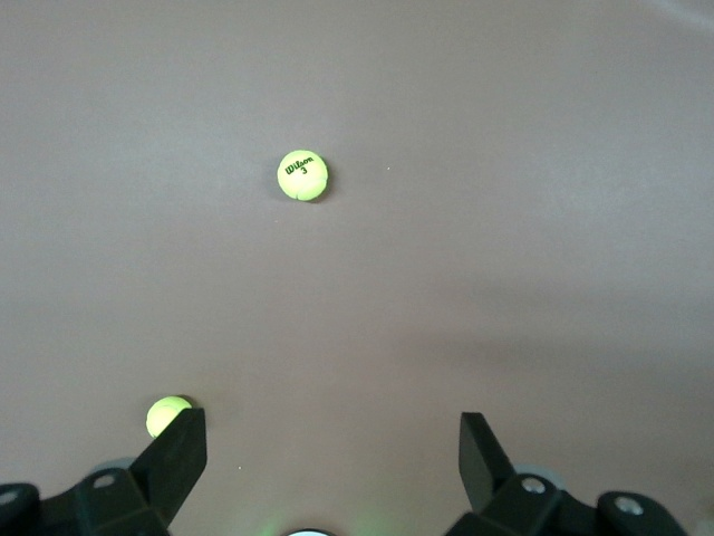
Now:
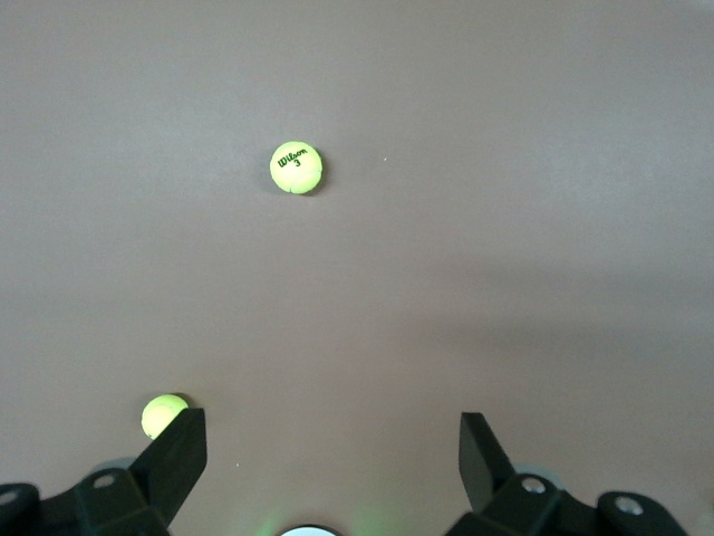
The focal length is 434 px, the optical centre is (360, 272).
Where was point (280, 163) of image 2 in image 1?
[287, 170]
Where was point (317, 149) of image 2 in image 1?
[323, 157]
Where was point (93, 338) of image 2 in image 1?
[100, 340]
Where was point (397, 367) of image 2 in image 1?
[398, 371]
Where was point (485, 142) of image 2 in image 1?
[485, 152]
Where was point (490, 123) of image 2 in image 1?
[490, 134]
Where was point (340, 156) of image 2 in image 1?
[345, 165]
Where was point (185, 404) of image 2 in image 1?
[188, 405]
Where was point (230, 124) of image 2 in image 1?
[239, 133]
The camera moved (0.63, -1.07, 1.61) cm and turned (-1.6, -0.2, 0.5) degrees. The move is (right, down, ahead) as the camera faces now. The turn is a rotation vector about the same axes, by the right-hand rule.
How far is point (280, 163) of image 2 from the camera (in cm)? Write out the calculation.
Match in image 1: (287, 170)
Lens distortion: small
Corrected for the turn = (287, 170) rotated by (1.6, 0.2, -0.5) degrees = (287, 158)
Shift in x = 287 - 280 = 7 px, too small to triangulate
Estimated depth ≈ 55.8 cm
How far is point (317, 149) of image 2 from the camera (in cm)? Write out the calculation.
Match in image 1: (323, 157)
Lens distortion: small
Corrected for the turn = (323, 157) rotated by (1.6, 0.2, -0.5) degrees = (323, 144)
Shift in x = 323 - 317 = 6 px, too small to triangulate
Estimated depth ≈ 61.3 cm
